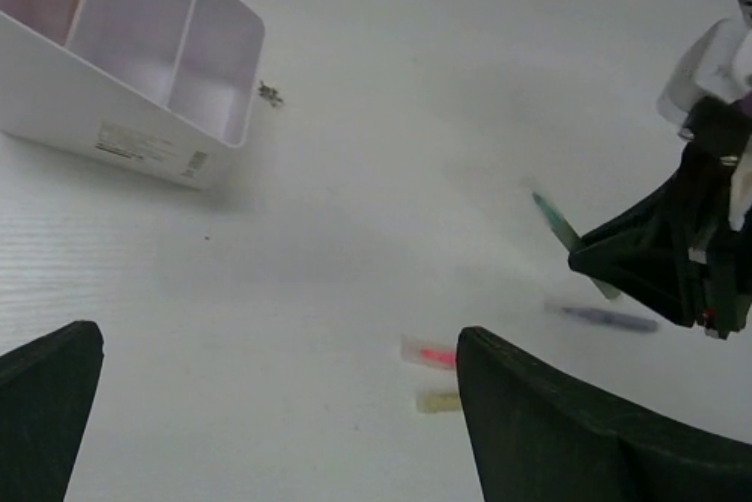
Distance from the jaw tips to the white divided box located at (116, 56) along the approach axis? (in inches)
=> around 10.8 in
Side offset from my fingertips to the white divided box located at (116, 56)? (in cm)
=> left: 11.6 cm
